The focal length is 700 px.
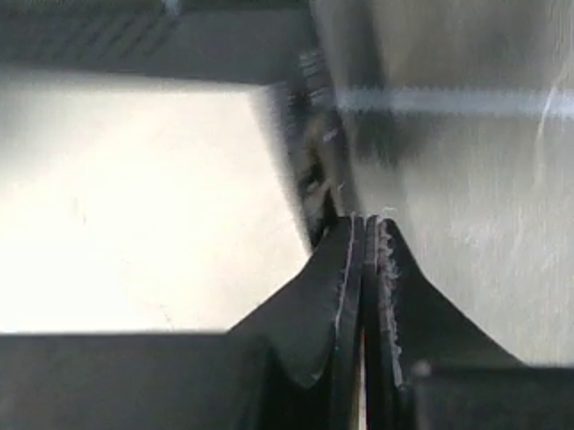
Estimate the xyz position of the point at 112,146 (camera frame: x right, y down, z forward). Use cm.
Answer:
(-3.3, -1.3, 13.7)

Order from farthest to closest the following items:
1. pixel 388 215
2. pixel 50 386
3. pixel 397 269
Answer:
pixel 388 215 > pixel 397 269 > pixel 50 386

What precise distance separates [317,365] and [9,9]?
0.117 m

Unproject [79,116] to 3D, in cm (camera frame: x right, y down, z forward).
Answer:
(-3.9, -1.9, 13.5)

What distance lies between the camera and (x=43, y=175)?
0.500 ft

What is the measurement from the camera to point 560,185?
0.138 meters

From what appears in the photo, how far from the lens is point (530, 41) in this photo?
0.381ft

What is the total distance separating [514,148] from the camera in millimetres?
135

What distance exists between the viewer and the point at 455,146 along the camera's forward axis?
14.0 centimetres

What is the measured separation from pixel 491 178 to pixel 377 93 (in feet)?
0.101

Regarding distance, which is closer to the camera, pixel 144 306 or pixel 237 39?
pixel 237 39

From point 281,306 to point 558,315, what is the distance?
102mm

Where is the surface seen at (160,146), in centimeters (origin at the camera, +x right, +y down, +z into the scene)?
(-2.3, -1.3, 13.2)

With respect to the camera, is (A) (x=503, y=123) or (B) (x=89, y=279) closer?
(A) (x=503, y=123)

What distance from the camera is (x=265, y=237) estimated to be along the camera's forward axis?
0.141 m

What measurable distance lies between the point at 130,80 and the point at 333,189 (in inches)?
1.83

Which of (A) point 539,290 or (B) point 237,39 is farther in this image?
(A) point 539,290

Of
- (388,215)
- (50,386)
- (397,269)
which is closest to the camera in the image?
(50,386)

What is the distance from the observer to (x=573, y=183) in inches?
5.39

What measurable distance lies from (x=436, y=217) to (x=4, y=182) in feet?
0.314

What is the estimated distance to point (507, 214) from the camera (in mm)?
150

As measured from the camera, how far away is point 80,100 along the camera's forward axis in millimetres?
132

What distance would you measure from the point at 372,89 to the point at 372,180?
1.02 inches
